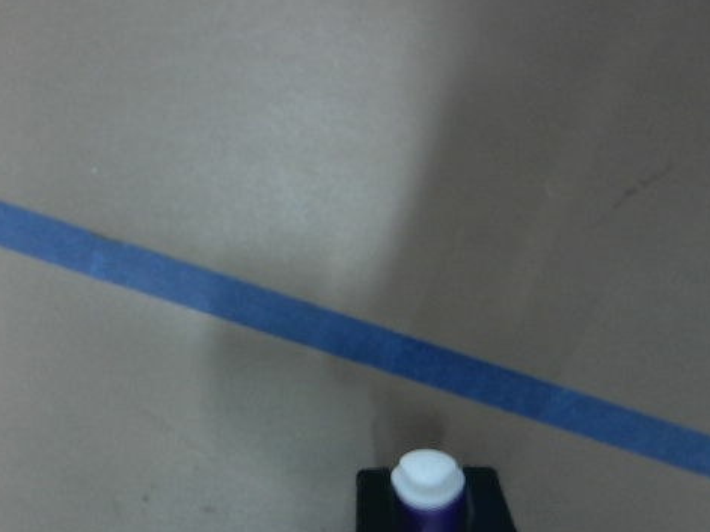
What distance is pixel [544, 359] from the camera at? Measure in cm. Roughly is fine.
Depth: 15 centimeters.

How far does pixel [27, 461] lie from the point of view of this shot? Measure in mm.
Its depth is about 168 millimeters.

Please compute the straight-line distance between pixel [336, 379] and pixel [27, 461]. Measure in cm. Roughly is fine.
Looks like 8 centimeters.

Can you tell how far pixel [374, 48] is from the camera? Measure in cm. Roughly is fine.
Somewhere near 13 centimeters.

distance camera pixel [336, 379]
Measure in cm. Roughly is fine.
Its depth is about 16 centimeters.

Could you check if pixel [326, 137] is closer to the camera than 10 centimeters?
no

